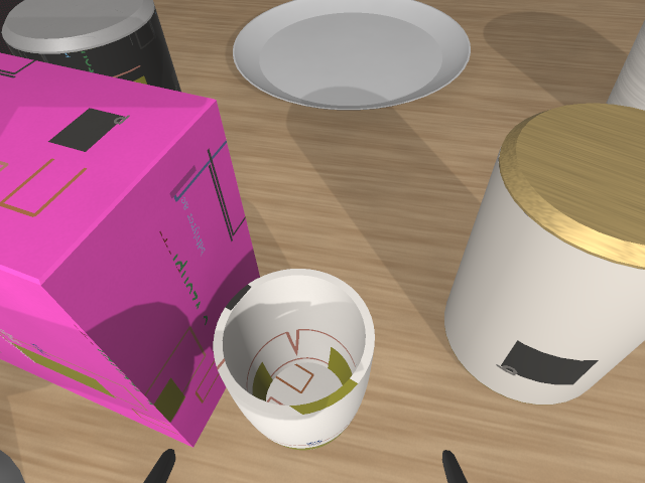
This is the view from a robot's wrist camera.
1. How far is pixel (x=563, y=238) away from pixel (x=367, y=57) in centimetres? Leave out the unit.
31.1
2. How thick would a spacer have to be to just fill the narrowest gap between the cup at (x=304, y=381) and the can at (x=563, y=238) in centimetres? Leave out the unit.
4.6
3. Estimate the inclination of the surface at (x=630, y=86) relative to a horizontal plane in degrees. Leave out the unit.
87
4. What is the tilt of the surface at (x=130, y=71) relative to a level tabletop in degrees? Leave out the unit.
90
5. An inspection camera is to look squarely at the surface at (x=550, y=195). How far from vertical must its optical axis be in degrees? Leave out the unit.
0
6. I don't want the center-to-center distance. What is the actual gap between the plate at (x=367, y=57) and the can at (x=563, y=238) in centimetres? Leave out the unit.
14.6
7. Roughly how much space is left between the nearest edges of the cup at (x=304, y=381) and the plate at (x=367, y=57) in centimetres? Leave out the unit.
18.3
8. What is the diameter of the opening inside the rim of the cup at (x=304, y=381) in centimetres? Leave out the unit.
4.9
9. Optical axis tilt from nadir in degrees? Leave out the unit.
39
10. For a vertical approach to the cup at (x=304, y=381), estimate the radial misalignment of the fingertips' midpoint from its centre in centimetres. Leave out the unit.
4.4
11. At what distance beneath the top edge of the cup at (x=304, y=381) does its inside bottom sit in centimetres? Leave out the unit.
6.3
